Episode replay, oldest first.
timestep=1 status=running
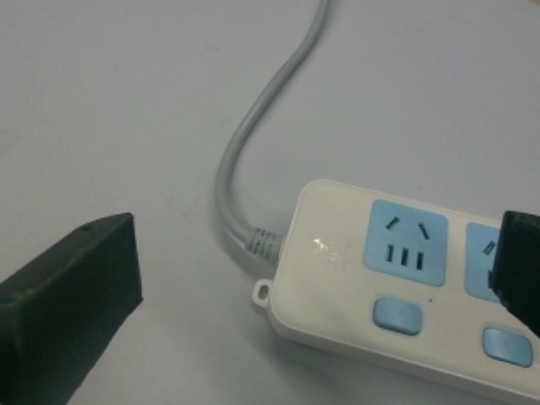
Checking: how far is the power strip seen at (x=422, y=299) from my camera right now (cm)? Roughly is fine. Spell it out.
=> Fourteen centimetres.
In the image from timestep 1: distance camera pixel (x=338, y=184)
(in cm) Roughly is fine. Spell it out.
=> Seventeen centimetres.
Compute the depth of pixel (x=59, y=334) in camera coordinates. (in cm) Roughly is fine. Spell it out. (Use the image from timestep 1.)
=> Seven centimetres.
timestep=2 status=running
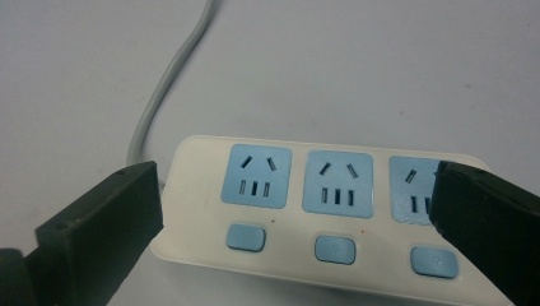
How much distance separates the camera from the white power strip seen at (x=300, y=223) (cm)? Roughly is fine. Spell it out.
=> Thirteen centimetres.
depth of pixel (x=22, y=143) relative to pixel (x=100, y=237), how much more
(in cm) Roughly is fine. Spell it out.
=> Fifteen centimetres.
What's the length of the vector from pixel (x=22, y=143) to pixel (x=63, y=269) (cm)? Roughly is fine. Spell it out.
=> Twenty-two centimetres.
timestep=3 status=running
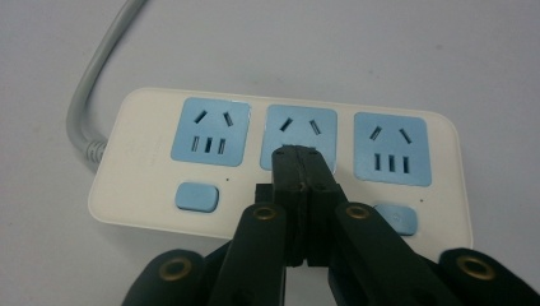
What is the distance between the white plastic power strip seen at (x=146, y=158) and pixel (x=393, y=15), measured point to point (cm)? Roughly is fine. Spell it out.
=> Nineteen centimetres.
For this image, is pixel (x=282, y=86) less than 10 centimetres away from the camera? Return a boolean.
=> False
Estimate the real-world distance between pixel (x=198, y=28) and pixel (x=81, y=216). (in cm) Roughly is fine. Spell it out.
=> Fourteen centimetres.
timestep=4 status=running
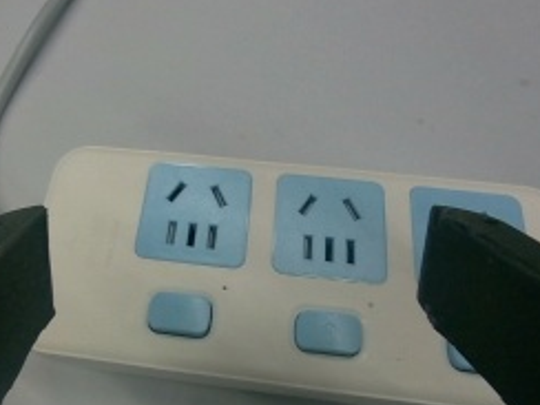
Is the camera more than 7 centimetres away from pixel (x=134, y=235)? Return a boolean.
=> True
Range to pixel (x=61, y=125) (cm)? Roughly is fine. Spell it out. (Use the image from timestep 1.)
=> Twenty-three centimetres.
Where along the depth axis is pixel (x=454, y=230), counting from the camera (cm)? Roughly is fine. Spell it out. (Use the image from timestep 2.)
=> Eight centimetres.
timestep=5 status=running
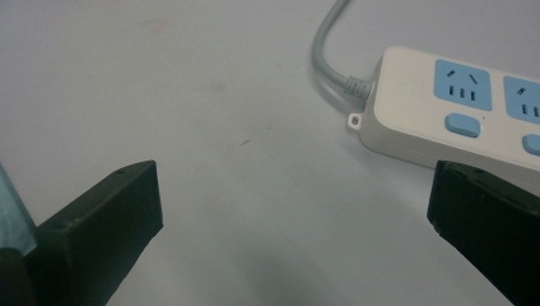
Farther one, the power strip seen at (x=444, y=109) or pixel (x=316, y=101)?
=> Pixel (x=316, y=101).
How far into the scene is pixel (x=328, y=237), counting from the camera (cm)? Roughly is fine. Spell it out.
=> Sixteen centimetres.
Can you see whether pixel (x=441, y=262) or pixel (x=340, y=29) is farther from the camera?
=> Pixel (x=340, y=29).
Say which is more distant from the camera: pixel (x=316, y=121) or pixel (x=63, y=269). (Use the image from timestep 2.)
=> Pixel (x=316, y=121).
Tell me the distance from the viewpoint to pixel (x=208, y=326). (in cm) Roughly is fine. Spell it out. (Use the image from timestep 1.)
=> Seventeen centimetres.
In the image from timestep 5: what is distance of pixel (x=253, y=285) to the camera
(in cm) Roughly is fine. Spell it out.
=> Fourteen centimetres.
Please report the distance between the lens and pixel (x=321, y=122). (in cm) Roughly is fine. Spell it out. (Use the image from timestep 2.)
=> Nineteen centimetres.
